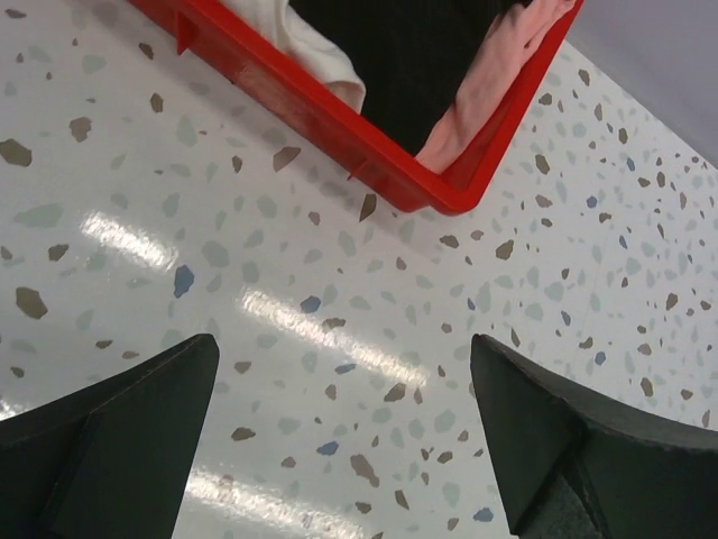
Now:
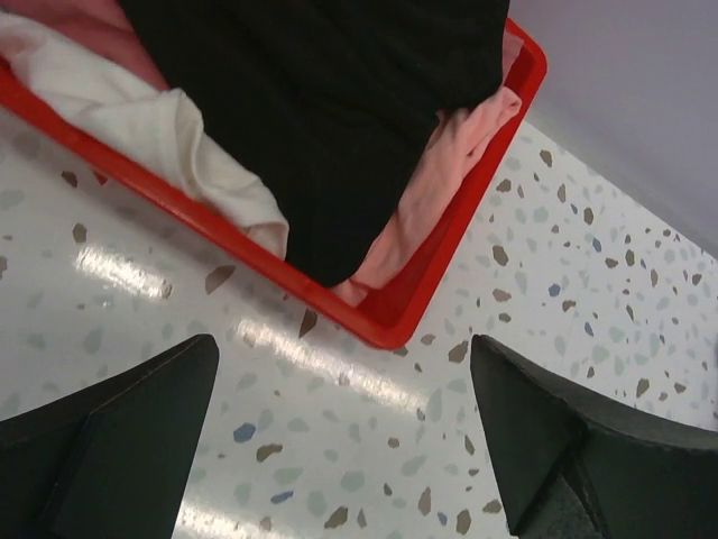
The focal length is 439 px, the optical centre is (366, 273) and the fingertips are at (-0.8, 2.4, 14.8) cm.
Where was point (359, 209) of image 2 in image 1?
[429, 82]
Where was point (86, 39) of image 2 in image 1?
out of view
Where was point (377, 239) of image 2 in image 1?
[437, 124]
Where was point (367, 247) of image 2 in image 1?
[431, 126]
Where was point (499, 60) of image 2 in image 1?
out of view
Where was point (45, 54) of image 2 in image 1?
out of view
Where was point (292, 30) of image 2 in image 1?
out of view
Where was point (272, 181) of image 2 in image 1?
[348, 47]
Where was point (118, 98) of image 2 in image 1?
out of view
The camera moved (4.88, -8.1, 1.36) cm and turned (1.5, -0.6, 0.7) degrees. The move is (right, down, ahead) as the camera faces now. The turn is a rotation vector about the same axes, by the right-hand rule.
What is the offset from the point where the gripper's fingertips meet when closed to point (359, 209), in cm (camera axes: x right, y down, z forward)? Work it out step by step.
Same point in image 1: (429, 82)
Lens distortion: small
Without the rotation = (429, 82) rotated by (-1.5, 0.6, -0.7) degrees = (431, 94)
Parallax in y = 94 - 209 = -115 px
Pixels from centre = 94 - 273 = -179 px
Depth = (focal length × move down - pixels from centre × move ahead) / parallax = (439 × (-8.1) - (-179) × 1.36) / (-115) = (-3555.9 - (-243.44)) / (-115) = -3312.46 / (-115) = 28.8 cm
Right of the camera = (x - centre x) × depth / focal length = (359 - 366) × 28.8 / 439 = -0.5 cm
Down from the camera = (y - centre y) × depth / focal length = (209 - 273) × 28.8 / 439 = -4.2 cm
From the fingertips = (right, down, depth) - fingertips = (-0.5, -4.2, 28.8) - (-0.8, 2.4, 14.8) = (0.3, -6.6, 14.0) cm
Would closing now pinch that exact spot? no
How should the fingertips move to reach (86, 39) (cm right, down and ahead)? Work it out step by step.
Same point in image 1: out of view, so can't triangulate
Depth by eye ≈ 26.9 cm
Right of the camera ≈ -17.4 cm
Down from the camera ≈ -14.5 cm
From the fingertips = (right, down, depth) - fingertips = (-17.4, -14.5, 26.9) - (-0.8, 2.4, 14.8) = (-16.6, -16.9, 12.1) cm
Would closing now pinch that exact spot? no
